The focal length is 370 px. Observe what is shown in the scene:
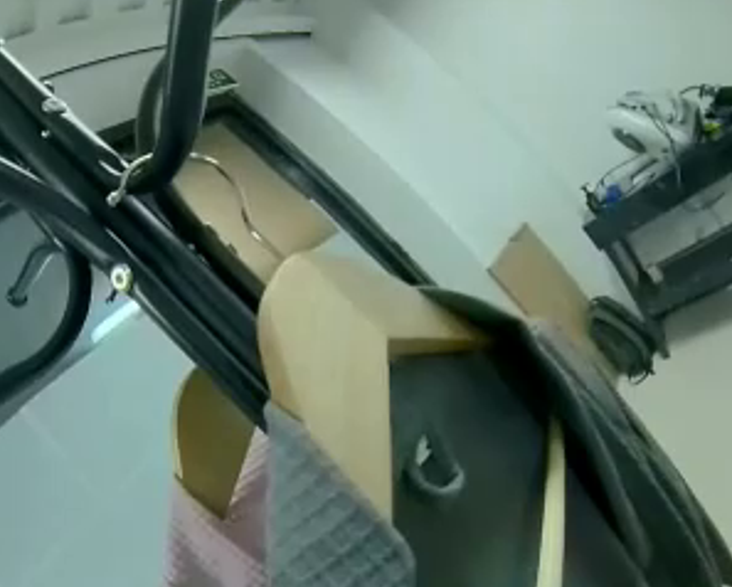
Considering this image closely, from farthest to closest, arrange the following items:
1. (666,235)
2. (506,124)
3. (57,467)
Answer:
(506,124), (666,235), (57,467)

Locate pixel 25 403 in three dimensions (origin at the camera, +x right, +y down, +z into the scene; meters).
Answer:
(-1.067, 0.268, 0.872)

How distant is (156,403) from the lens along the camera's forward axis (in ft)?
3.521

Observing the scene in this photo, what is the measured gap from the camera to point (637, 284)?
70.50 inches

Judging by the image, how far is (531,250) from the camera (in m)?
2.097

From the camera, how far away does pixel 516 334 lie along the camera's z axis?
0.160 m

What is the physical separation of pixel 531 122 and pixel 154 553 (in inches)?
105.05

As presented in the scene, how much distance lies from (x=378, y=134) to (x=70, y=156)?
196.9cm

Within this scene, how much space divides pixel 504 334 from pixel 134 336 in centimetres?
132.0

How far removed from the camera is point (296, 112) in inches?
76.37

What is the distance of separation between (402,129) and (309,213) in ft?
2.457

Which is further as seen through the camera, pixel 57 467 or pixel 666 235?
pixel 666 235

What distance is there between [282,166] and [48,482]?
68.96 inches

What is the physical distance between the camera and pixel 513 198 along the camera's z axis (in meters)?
2.216

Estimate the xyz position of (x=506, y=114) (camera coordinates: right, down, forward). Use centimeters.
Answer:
(79.8, -106.0, 214.8)

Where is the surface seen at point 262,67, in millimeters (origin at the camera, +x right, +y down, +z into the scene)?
(-508, -1205, 1899)

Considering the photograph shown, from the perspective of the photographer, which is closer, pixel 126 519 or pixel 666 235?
pixel 126 519

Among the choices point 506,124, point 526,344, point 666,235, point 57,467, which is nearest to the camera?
point 526,344

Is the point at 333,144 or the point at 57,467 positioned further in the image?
the point at 333,144

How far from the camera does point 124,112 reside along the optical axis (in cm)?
153.6

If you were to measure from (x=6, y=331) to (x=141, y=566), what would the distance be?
0.928 m

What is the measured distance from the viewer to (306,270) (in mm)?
133

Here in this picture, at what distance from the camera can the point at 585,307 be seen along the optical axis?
2.142 metres
